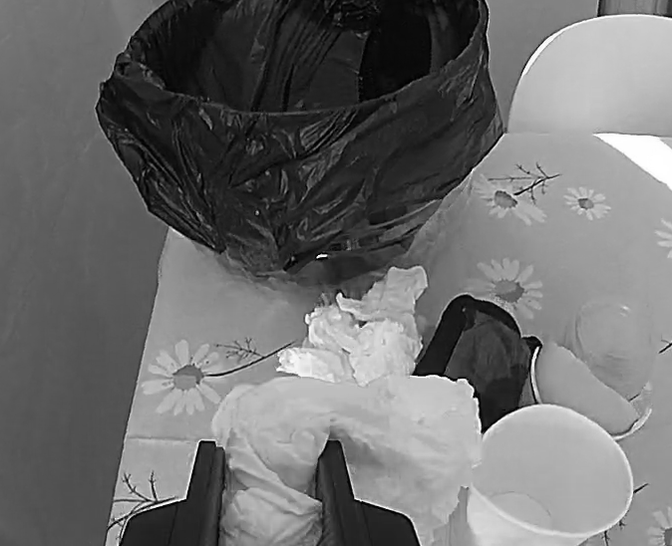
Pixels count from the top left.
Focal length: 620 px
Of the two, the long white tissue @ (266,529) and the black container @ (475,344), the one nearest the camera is the long white tissue.
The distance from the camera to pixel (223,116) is 306 mm.
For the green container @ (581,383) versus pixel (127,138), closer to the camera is the green container @ (581,383).
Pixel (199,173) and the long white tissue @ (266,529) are 272 mm apart.
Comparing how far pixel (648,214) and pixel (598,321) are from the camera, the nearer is pixel (598,321).
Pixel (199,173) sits 349 mm from the camera.
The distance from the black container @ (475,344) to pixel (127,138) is 244 mm.
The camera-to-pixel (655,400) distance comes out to 382 mm.
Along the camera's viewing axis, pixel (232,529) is 107 mm out.
